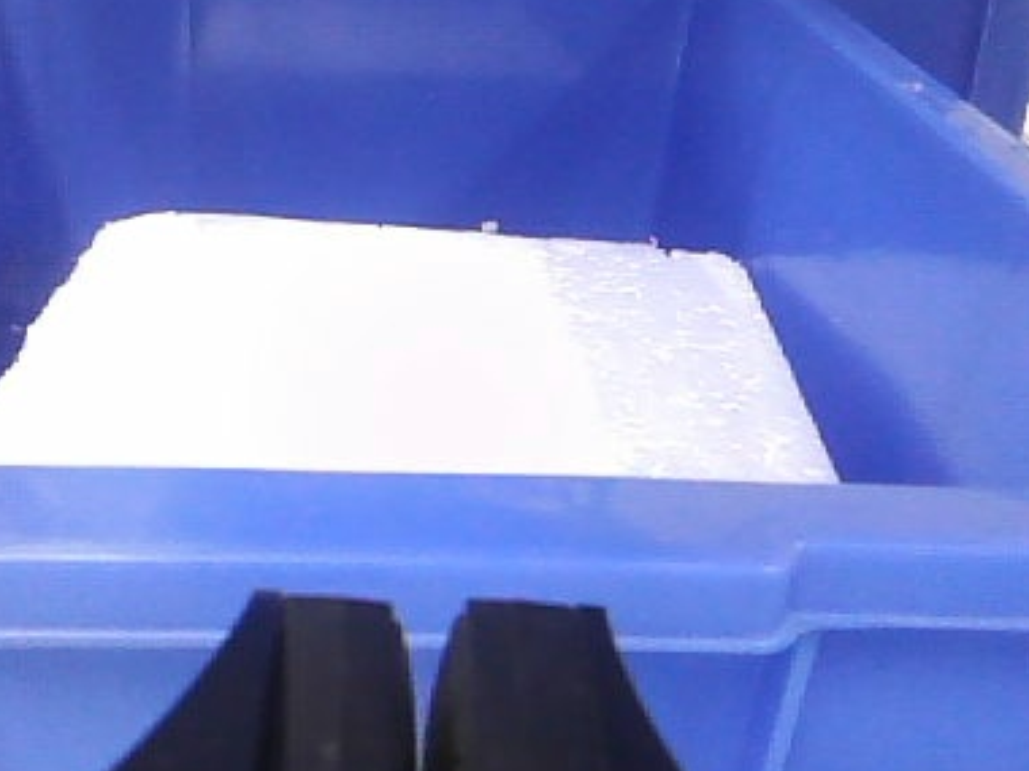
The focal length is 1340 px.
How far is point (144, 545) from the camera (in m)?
0.176
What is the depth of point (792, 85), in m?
0.479
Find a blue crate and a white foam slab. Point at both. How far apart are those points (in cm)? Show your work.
Blue crate: pixel (364, 553), depth ≈ 17.4 cm
White foam slab: pixel (391, 347), depth ≈ 43.1 cm
Offset across the image ≈ 3.6 cm
Depth offset = 43.1 − 17.4 = 25.7 cm
Total distance = √(offset across the image² + depth offset²) = √(3.6² + 25.7²) = 26.0 cm
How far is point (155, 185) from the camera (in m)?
0.645
